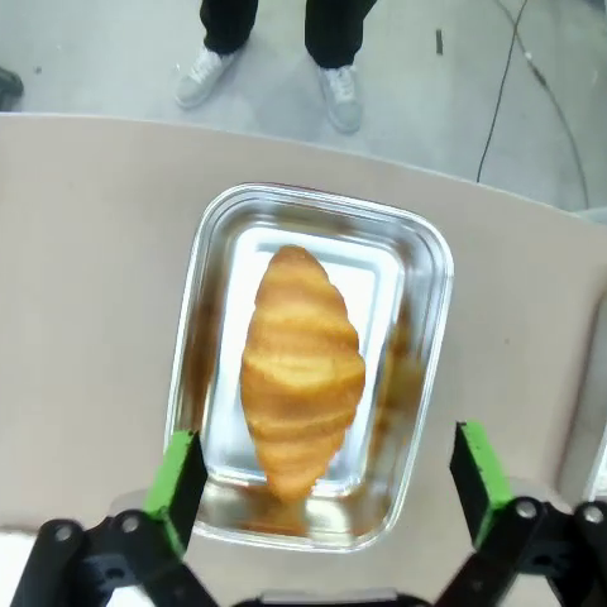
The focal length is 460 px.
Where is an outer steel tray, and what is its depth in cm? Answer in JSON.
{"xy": [387, 259], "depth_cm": 26.5}
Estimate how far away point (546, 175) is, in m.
1.189
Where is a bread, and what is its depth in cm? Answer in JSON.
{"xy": [302, 372], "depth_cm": 22.5}
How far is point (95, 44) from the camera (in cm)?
109.1
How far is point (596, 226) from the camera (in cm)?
28.0
